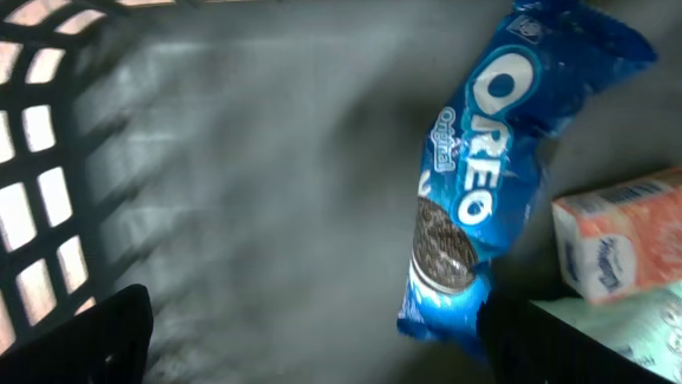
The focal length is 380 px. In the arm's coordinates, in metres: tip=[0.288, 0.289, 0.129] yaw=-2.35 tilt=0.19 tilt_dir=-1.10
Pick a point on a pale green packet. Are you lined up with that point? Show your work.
Pale green packet: at (637, 325)
Where the gripper would land: (300, 180)
Offset right in the picture ≈ 0.174 m
Offset up in the picture ≈ -0.070 m
Picture right, in the arm's axes = (cos(yaw), sin(yaw)) = (cos(-2.35), sin(-2.35)) = (-0.703, -0.711)
Picture up, in the arm's axes = (-sin(yaw), cos(yaw)) = (0.711, -0.703)
Move = offset right × picture right + offset up × picture up = 0.174 × (-0.703, -0.711) + (-0.070) × (0.711, -0.703) = (-0.172, -0.075) m
Target = tip + move = (0.288, 0.289) + (-0.172, -0.075) = (0.116, 0.214) m
Length of the move = √((-0.172)² + (-0.075)²) = 0.188 m
Lined up (within 0.02 m)? 0.188 ≥ 0.02, so no
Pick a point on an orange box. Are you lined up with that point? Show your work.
Orange box: at (622, 223)
Where the gripper would land: (300, 180)
Offset right in the picture ≈ 0.157 m
Offset up in the picture ≈ -0.015 m
Picture right, in the arm's axes = (cos(yaw), sin(yaw)) = (cos(-2.35), sin(-2.35)) = (-0.703, -0.711)
Picture up, in the arm's axes = (-sin(yaw), cos(yaw)) = (0.711, -0.703)
Move = offset right × picture right + offset up × picture up = 0.157 × (-0.703, -0.711) + (-0.015) × (0.711, -0.703) = (-0.121, -0.101) m
Target = tip + move = (0.288, 0.289) + (-0.121, -0.101) = (0.167, 0.188) m
Length of the move = √((-0.121)² + (-0.101)²) = 0.158 m
Lined up (within 0.02 m)? 0.158 ≥ 0.02, so no
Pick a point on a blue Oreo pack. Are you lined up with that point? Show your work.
Blue Oreo pack: at (562, 52)
Where the gripper would land: (300, 180)
Offset right in the picture ≈ 0.108 m
Offset up in the picture ≈ 0.064 m
Picture right, in the arm's axes = (cos(yaw), sin(yaw)) = (cos(-2.35), sin(-2.35)) = (-0.703, -0.711)
Picture up, in the arm's axes = (-sin(yaw), cos(yaw)) = (0.711, -0.703)
Move = offset right × picture right + offset up × picture up = 0.108 × (-0.703, -0.711) + 0.064 × (0.711, -0.703) = (-0.030, -0.122) m
Target = tip + move = (0.288, 0.289) + (-0.030, -0.122) = (0.258, 0.167) m
Length of the move = √((-0.030)² + (-0.122)²) = 0.126 m
Lined up (within 0.02 m)? 0.126 ≥ 0.02, so no
